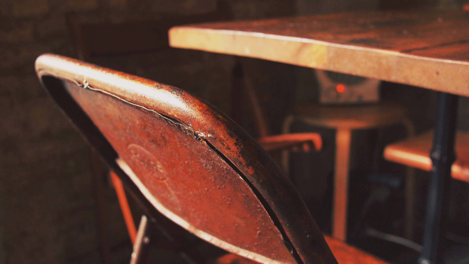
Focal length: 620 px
[INFO] point (x=109, y=42)/the small electronic device at (x=346, y=88) closer to camera: point (x=109, y=42)
[INFO] the stool leg at (x=409, y=187)/point (x=298, y=171) closer to camera: the stool leg at (x=409, y=187)
[INFO] distance camera to the chair leg at (x=341, y=183): 1.9 meters
